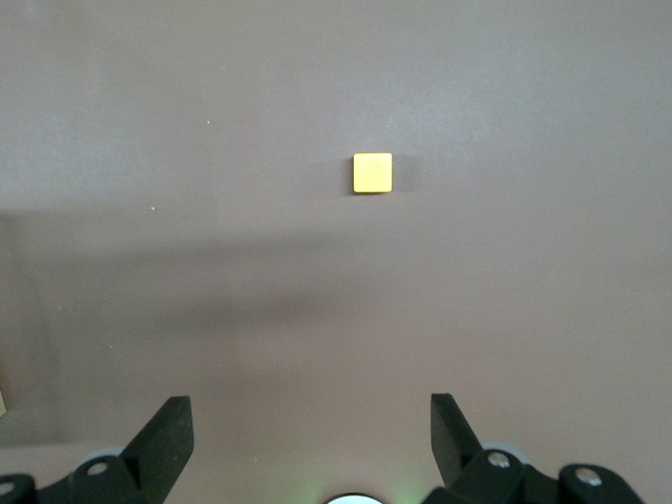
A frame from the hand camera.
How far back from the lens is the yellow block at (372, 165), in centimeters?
Approximately 56.2 cm.

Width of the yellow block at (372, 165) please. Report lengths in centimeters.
Approximately 5.2 cm.

